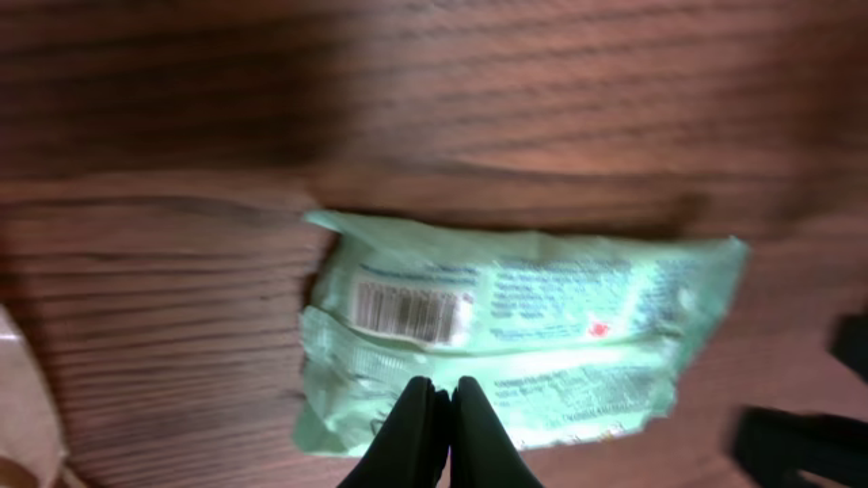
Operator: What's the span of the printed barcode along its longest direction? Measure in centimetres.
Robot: 2.5 centimeters
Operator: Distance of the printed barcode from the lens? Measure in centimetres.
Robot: 10.7 centimeters
